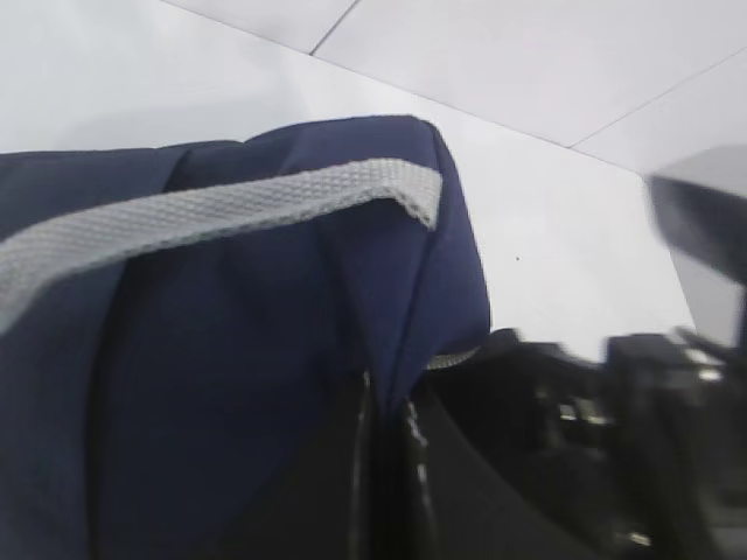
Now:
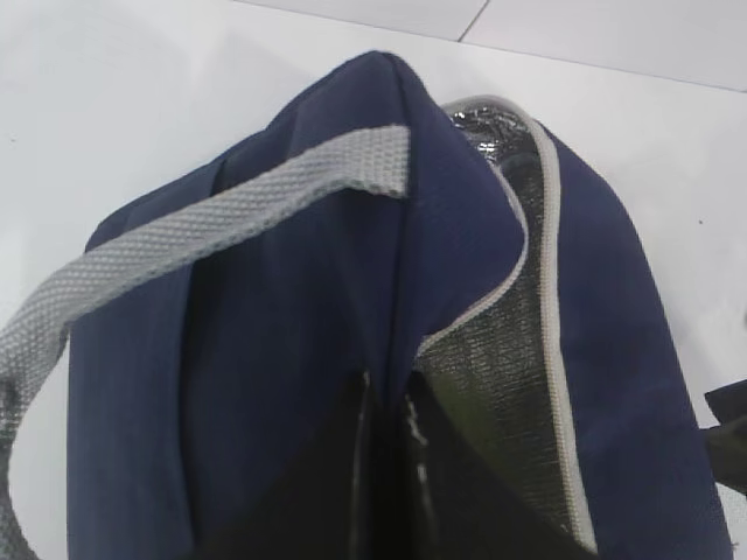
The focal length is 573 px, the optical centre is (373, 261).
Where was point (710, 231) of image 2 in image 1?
[526, 270]
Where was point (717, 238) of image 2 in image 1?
[531, 277]
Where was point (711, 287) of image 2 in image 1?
[521, 320]
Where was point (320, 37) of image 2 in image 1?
[169, 25]
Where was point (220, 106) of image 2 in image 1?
[39, 75]
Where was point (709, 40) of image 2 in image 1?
[540, 100]
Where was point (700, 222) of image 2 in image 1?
[519, 261]
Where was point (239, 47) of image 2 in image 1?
[74, 16]
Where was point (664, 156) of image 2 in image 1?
[494, 198]
